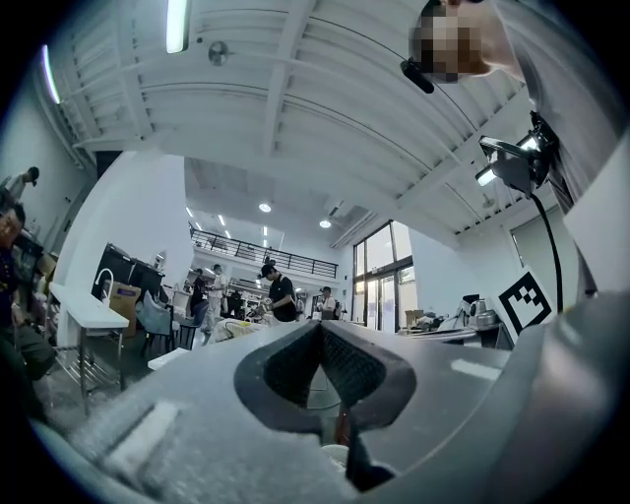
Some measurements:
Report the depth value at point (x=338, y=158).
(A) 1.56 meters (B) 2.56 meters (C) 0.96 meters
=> (A)
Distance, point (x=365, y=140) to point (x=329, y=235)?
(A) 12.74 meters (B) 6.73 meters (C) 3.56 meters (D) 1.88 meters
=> (B)
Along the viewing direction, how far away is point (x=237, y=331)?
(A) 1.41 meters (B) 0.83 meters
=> (A)
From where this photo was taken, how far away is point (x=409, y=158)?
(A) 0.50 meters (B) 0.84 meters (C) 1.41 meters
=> (C)
